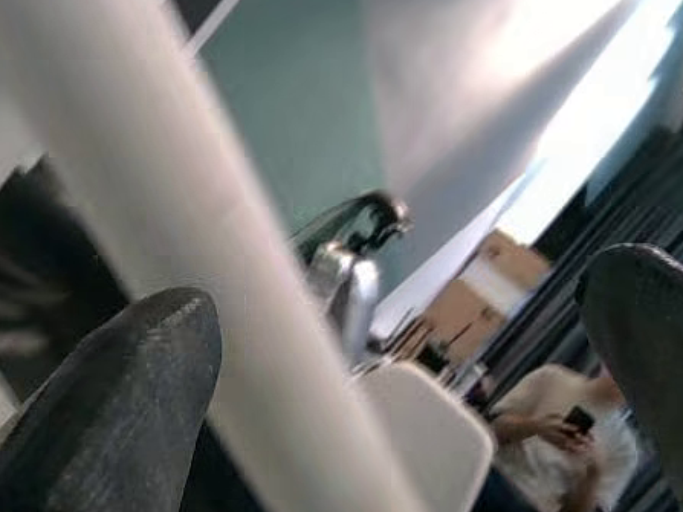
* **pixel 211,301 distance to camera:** 10 cm.
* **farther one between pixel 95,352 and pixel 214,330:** Pixel 214,330.
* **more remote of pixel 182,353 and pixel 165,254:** Pixel 165,254.
